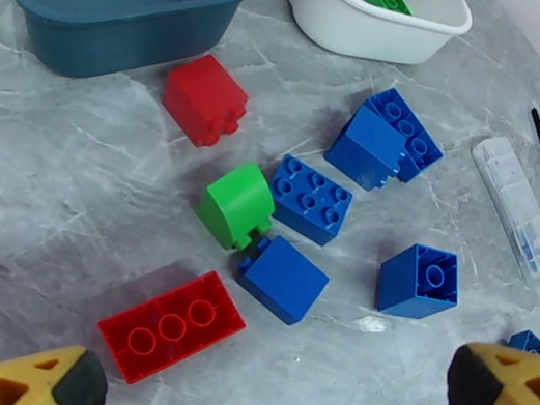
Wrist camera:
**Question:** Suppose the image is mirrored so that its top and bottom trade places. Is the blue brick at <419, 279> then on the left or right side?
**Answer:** right

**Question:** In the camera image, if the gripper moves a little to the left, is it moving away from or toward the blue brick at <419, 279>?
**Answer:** away from

